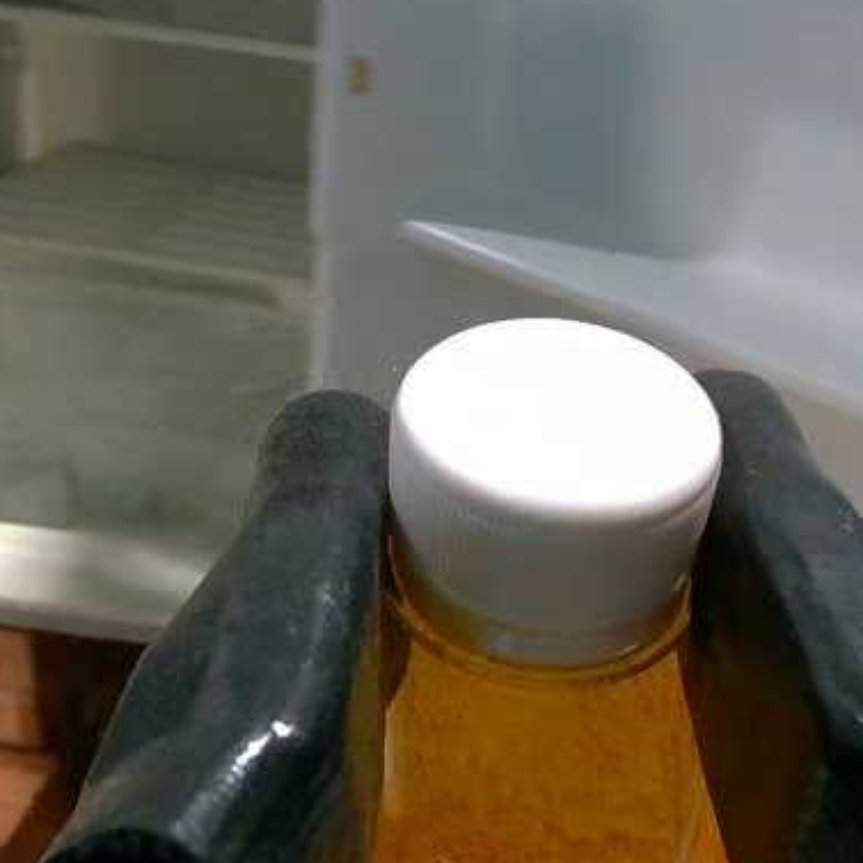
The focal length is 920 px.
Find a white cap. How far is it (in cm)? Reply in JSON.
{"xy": [552, 454], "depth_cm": 7.2}
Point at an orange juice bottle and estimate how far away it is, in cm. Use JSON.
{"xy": [548, 829], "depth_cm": 9.0}
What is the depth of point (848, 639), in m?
0.06
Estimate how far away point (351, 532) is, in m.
0.07
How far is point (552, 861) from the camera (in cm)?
9.3
